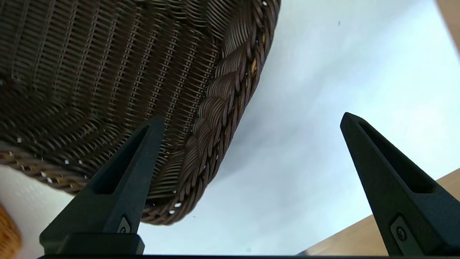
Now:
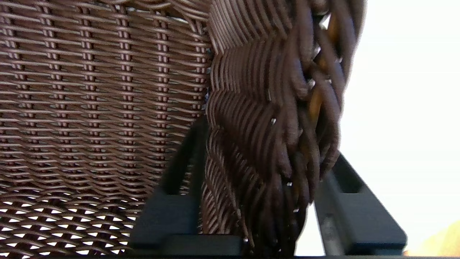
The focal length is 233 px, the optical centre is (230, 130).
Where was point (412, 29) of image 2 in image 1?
[336, 81]
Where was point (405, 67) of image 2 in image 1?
[331, 104]
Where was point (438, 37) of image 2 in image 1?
[351, 90]
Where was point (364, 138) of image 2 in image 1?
[300, 146]
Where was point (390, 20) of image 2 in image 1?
[323, 73]
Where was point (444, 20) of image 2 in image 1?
[354, 81]
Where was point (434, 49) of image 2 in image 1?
[349, 97]
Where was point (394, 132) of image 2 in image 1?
[321, 147]
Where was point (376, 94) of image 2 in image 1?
[311, 117]
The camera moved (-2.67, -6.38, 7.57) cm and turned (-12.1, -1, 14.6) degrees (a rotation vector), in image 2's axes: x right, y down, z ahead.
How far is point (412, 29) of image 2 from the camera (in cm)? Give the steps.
Match in image 1: (336, 81)
Lens distortion: small
With the camera's turn undone = (336, 81) rotated by (12.1, 1, -14.6) degrees = (326, -3)
Disparity in x = 326 − 412 = -86 px
Pixels from centre = 326 − 230 = 96 px
Depth = (focal length × move right − pixels from centre × move ahead) / disparity = (233 × (-2.67) − 96 × 7.57) / (-86) = (-622.11 − 726.72) / (-86) = -1348.83 / (-86) = 15.7 cm
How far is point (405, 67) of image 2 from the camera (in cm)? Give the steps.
Match in image 1: (331, 104)
Lens distortion: small
With the camera's turn undone = (331, 104) rotated by (12.1, 1, -14.6) degrees = (325, 25)
Disparity in x = 325 − 405 = -80 px
Pixels from centre = 325 − 230 = 95 px
Depth = (focal length × move right − pixels from centre × move ahead) / disparity = (233 × (-2.67) − 95 × 7.57) / (-80) = (-622.11 − 719.15) / (-80) = -1341.26 / (-80) = 16.8 cm
